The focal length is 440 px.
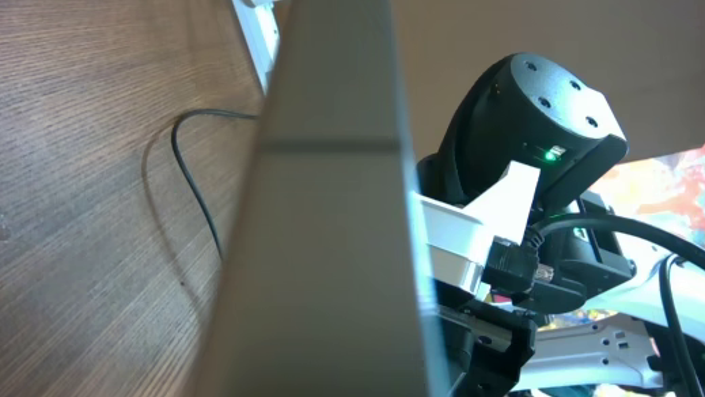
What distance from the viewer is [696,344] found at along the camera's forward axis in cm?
35.3

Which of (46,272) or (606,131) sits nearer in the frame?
(606,131)

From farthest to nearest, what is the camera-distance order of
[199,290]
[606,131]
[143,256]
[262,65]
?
[262,65] > [199,290] > [143,256] > [606,131]

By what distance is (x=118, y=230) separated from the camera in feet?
0.91

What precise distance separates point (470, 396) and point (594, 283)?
10.9 cm

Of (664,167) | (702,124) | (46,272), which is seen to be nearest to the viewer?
(46,272)

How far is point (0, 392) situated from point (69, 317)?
1.80 inches

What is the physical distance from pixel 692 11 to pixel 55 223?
3.153 ft

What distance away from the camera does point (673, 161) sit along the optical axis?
7.807 ft

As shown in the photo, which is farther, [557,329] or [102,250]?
[557,329]

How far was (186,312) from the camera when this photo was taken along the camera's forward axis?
1.062ft

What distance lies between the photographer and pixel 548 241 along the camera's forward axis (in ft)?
0.81

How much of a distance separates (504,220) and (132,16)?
0.31 metres

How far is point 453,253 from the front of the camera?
0.413 ft

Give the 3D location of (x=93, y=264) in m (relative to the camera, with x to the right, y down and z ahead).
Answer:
(-0.152, 0.039, 0.255)

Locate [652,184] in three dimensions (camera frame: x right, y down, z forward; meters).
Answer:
(1.666, -0.079, 2.442)

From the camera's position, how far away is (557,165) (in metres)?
0.20

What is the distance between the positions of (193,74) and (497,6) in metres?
0.60

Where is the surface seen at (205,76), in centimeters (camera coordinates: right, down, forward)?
(-13.3, -11.0, 39.9)

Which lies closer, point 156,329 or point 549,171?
point 549,171

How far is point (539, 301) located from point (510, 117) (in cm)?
11.8

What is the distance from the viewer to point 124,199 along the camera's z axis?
0.28m

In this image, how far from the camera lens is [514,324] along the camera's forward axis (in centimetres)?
18.6
